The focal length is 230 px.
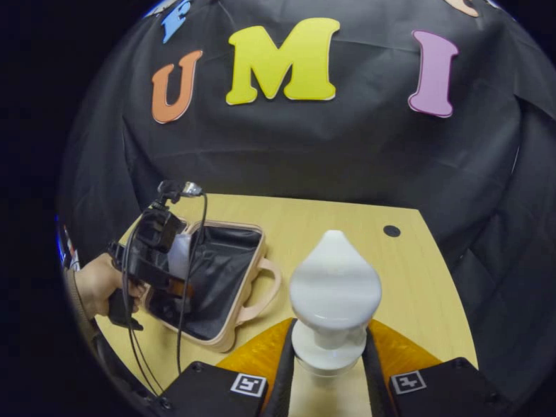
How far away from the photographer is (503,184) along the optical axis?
54.7cm

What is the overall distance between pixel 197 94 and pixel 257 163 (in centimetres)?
38.3

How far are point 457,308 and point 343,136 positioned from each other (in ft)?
2.029

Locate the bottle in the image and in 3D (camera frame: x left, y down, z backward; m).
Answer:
(334, 293), at (-0.019, 0.033, -0.074)

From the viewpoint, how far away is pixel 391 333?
0.312 feet

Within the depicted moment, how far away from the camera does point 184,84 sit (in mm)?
698

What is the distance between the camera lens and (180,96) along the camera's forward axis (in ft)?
2.387

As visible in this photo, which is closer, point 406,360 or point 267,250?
point 406,360

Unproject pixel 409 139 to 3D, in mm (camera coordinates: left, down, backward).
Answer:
(-383, -255, -595)

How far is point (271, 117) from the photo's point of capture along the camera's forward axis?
0.684 m

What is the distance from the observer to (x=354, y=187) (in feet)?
2.449

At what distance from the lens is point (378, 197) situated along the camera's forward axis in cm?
74.1

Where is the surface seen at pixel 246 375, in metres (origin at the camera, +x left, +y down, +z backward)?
(0.016, 0.070, -0.065)

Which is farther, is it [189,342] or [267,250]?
[267,250]

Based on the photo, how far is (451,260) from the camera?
814 millimetres

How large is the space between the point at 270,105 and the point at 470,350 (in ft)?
2.922

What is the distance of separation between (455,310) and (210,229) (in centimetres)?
64.1

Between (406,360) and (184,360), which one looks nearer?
(406,360)
